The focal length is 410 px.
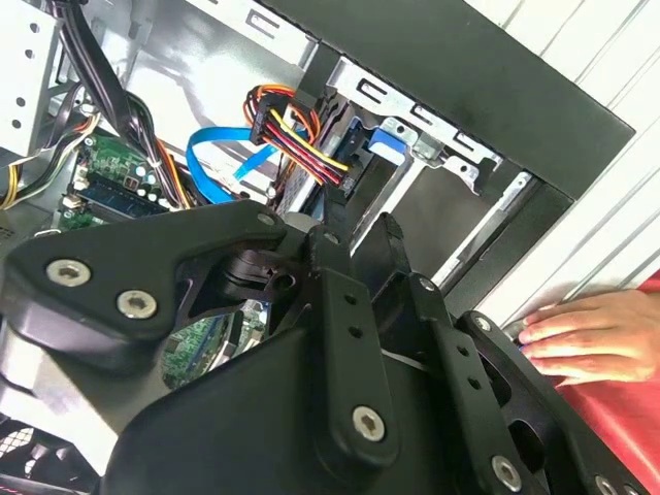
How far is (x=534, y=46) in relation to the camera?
31.1 centimetres

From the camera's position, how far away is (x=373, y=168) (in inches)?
7.59

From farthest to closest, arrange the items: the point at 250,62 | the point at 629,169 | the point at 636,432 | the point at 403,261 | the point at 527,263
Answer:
1. the point at 636,432
2. the point at 527,263
3. the point at 629,169
4. the point at 250,62
5. the point at 403,261

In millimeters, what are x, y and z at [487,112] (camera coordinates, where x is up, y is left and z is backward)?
(52, -63, -161)

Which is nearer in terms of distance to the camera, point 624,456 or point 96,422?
point 96,422

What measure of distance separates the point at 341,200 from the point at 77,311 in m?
0.103

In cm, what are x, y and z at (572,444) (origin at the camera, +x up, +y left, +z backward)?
(-4.3, -5.2, -8.6)

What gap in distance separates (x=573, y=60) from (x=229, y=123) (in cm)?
27.8

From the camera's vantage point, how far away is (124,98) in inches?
8.20

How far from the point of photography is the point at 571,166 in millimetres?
173

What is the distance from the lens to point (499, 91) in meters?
0.157

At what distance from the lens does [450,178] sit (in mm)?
278

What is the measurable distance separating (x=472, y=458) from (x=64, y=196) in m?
0.386

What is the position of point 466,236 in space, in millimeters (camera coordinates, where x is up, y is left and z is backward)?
(4, -68, -200)

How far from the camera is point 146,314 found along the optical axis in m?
0.068

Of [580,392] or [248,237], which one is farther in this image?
[580,392]

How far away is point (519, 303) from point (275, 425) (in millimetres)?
434

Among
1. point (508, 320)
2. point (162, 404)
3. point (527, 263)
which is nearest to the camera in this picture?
point (162, 404)

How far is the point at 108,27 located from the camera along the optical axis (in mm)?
241

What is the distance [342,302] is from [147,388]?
0.042 meters

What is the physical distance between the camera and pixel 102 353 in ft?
0.215

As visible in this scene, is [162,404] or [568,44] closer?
[162,404]

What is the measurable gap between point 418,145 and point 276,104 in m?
0.067
